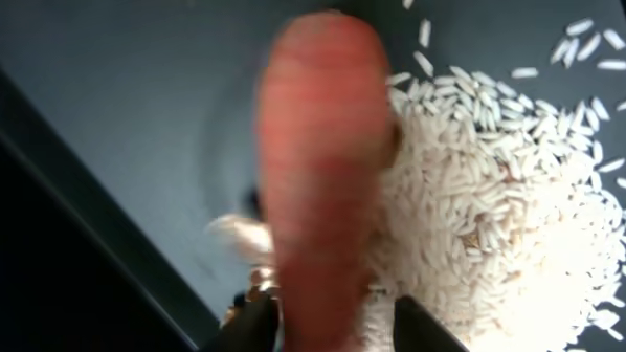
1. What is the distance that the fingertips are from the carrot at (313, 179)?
41 mm.
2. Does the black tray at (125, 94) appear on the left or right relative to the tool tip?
Left.
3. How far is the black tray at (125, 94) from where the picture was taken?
99 mm.
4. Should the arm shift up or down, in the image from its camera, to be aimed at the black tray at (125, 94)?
Up.
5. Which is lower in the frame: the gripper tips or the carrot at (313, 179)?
The gripper tips.
